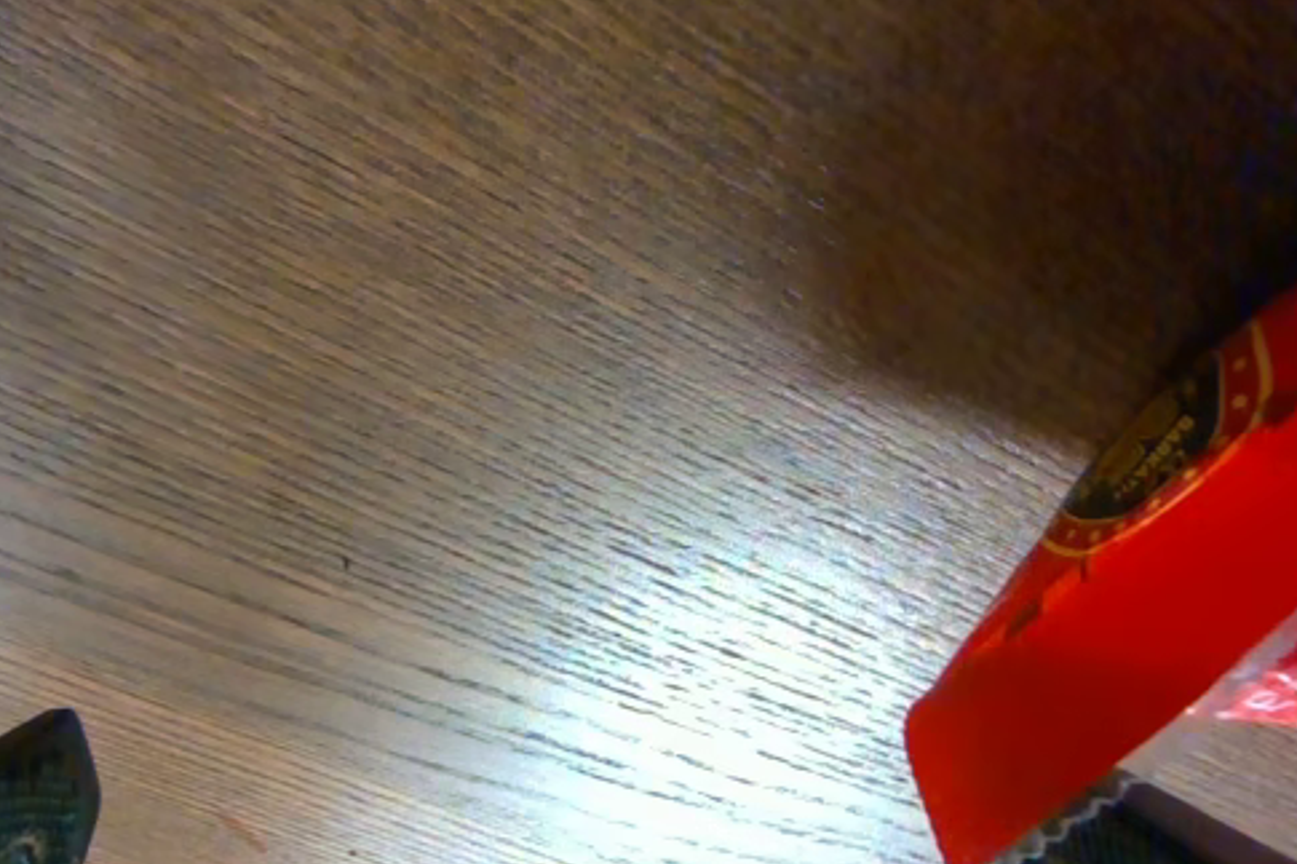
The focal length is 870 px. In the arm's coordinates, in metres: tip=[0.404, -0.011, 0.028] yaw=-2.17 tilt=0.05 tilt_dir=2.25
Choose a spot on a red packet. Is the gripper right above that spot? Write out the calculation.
Red packet: at (1186, 603)
Spot straight below the gripper: (525, 550)
Error right in the image: about 0.056 m
Error up in the image: about 0.030 m (measured parallel to the ground, though from here the point appears below the landing spot)
Image right, in the arm's axes = (cos(yaw), sin(yaw)) = (cos(-2.17), sin(-2.17)) = (-0.564, -0.826)
Image up, in the arm's axes = (-sin(yaw), cos(yaw)) = (0.826, -0.564)
Move = error right * image right + error up * image up = 0.056 * (-0.564, -0.826) + 0.030 * (0.826, -0.564) = (-0.007, -0.063) m
Goal = tip + move = (0.404, -0.011) + (-0.007, -0.063) = (0.397, -0.074) m
Length of the move = sqrt((-0.007)^2 + (-0.063)^2) = 0.063 m
Lined up (within 0.02 m)? 0.063 >= 0.02, so no
